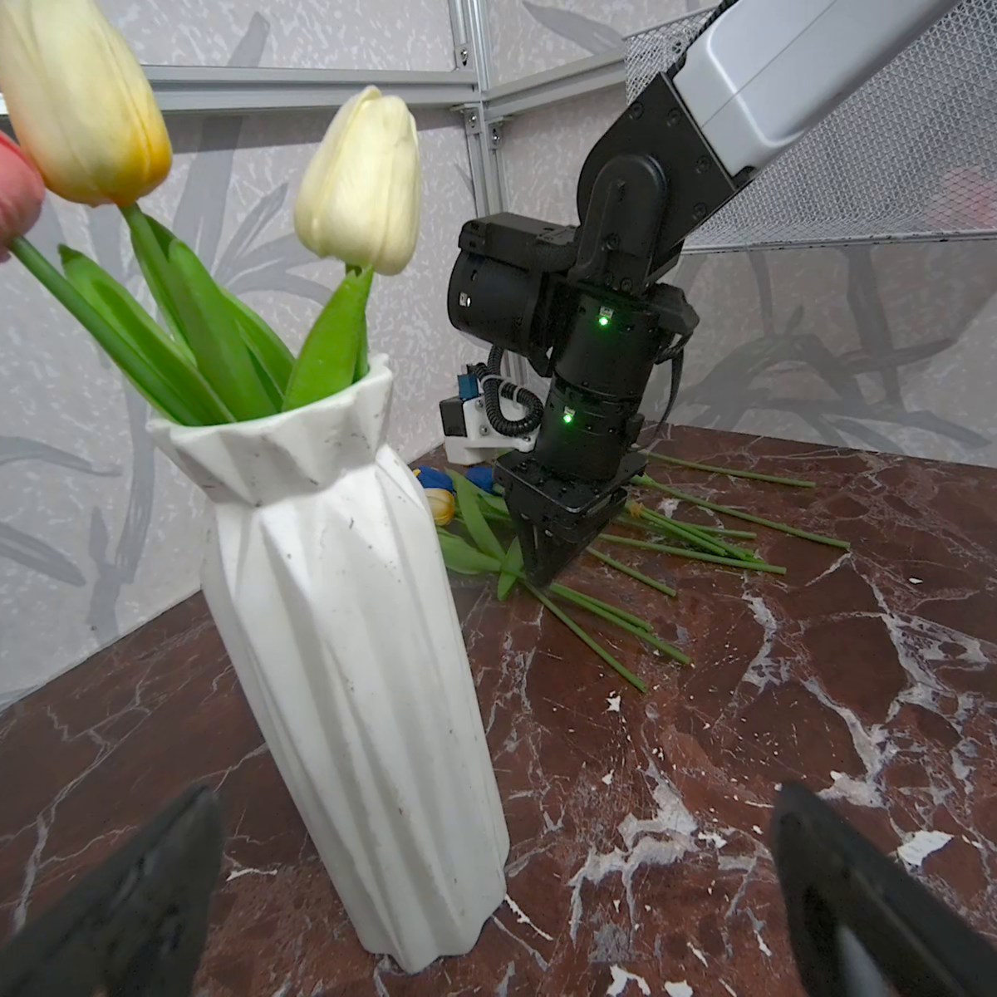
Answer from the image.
Given the location of the yellow tulip at (80, 98), what camera-frame translation (left/right, up/down, forward/back) would bring the cream tulip at (357, 205) to it? No need to be exact. -> 61 mm left, 17 mm up and 13 mm back
If the robot moves its gripper to the right, does the gripper move toward the white faceted vase? Answer yes or no. -> no
The yellow tulip at (80, 98) is the goal: which vertical direction on screen gets the white faceted vase there? -> up
